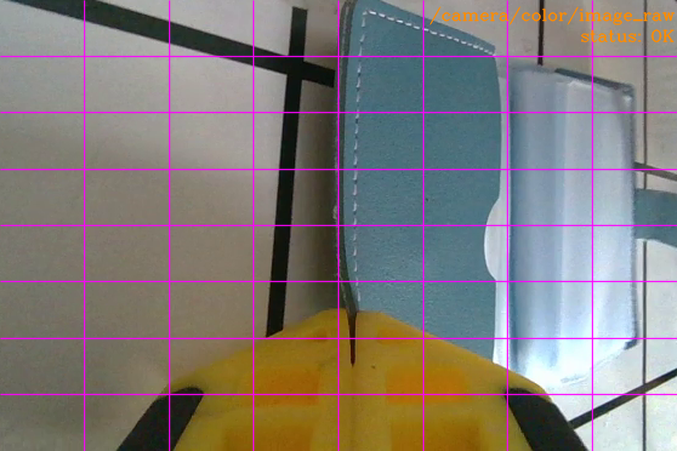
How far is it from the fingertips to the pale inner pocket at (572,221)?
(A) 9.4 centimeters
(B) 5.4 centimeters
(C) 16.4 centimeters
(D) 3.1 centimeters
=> (A) 9.4 centimeters
